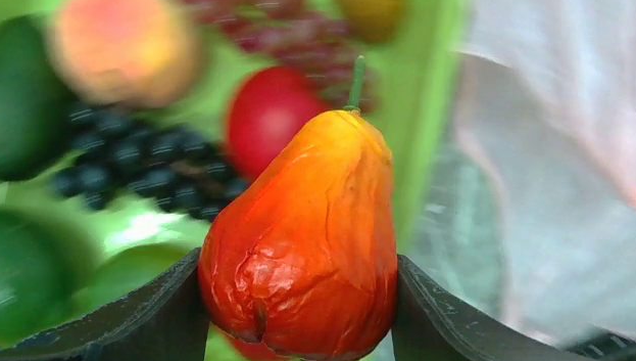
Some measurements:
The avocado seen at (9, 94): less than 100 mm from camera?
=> No
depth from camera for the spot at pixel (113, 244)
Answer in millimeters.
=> About 288 mm from the camera.
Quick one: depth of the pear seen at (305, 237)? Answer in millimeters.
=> 110 mm, roughly.
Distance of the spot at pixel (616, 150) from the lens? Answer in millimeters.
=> About 360 mm.
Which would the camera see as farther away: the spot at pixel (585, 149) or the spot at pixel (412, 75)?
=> The spot at pixel (585, 149) is more distant.
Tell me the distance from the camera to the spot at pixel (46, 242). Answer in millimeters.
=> It's roughly 253 mm from the lens.
